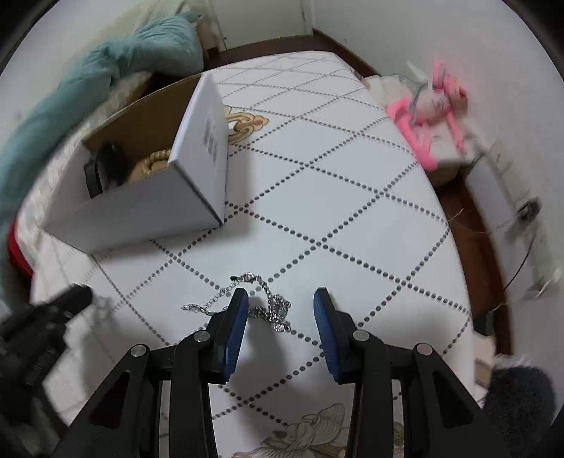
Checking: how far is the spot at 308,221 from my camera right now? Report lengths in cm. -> 14.9 cm
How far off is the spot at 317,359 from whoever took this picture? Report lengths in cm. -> 11.3 cm
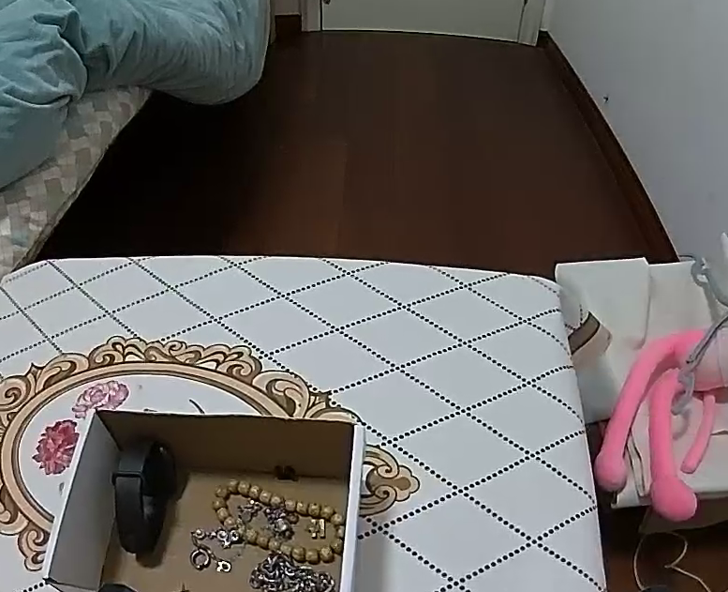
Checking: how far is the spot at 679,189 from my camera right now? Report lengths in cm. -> 112.7 cm
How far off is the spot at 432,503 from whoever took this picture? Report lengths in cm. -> 37.8 cm
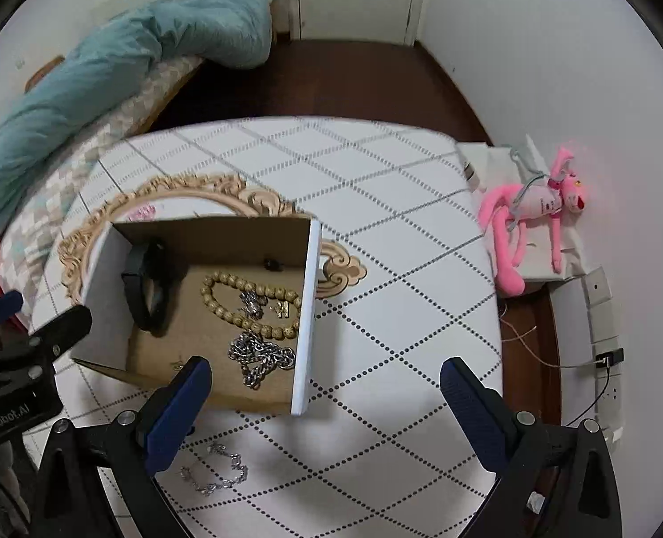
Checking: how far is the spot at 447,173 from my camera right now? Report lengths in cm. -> 29.5 cm
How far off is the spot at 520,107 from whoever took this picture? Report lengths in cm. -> 65.3 cm
